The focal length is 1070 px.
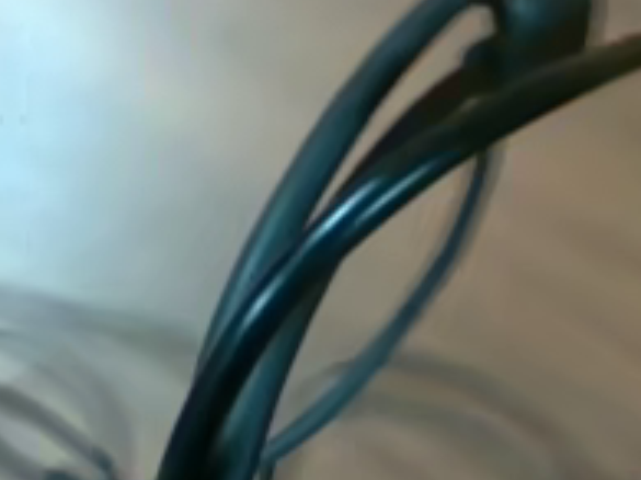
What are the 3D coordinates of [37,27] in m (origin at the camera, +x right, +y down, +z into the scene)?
(-0.145, -0.109, 0.529)

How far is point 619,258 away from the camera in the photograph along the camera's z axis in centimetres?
47.2

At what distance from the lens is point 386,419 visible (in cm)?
45.7

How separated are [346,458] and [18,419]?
0.14 m

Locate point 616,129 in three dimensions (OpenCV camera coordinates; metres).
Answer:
(0.129, -0.050, 0.489)

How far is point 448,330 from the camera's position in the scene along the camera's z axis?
1.532 ft

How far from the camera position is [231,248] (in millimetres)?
485

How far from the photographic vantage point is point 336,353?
46.6 cm

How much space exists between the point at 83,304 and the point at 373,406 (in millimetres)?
137

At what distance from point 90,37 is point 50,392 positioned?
0.18 m

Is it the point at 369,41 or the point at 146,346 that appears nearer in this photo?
the point at 146,346

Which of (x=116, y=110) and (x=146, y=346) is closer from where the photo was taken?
(x=146, y=346)

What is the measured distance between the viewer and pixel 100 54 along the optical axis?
1.709 feet

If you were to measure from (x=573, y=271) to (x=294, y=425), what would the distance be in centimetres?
13.5

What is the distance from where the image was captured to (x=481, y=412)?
455 mm

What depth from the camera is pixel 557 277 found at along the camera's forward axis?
0.47 meters
